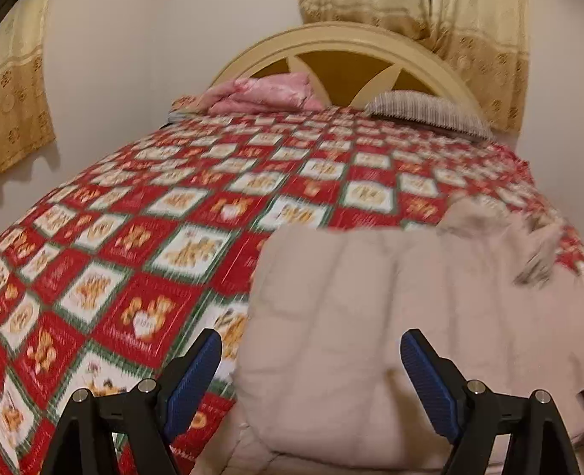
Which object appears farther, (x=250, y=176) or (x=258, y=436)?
(x=250, y=176)

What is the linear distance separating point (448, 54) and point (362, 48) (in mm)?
502

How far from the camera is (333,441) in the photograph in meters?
0.096

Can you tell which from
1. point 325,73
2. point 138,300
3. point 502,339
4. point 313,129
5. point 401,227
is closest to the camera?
point 502,339

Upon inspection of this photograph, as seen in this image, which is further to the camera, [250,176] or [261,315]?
[250,176]

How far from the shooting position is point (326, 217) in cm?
32.7

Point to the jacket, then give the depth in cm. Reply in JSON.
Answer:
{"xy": [392, 307], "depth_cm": 18.5}

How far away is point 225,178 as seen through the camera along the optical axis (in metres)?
0.435

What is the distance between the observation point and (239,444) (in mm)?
110

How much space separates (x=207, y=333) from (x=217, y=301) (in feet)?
0.406

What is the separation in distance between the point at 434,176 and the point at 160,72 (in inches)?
75.19

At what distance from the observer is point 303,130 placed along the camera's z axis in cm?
74.9

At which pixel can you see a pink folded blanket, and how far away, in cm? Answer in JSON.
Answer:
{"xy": [264, 92], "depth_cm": 99.8}

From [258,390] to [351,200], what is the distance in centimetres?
29.3

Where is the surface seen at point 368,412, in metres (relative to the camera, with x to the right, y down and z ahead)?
(0.039, 0.091, 0.111)

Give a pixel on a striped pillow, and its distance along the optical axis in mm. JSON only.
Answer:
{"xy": [430, 111], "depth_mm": 932}

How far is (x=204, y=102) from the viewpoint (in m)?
1.081

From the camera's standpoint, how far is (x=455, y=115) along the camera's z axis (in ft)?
2.971

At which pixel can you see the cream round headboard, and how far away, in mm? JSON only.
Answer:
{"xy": [349, 47], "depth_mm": 1127}

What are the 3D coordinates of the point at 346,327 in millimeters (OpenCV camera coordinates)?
(36, 60, 166)

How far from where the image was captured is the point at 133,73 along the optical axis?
1.312 meters
